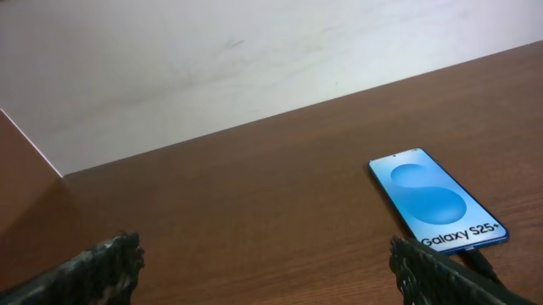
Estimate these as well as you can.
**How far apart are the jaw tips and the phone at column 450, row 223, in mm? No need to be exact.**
247 mm.

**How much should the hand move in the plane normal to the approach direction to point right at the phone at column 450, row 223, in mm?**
174 mm to the right, then 107 mm down.

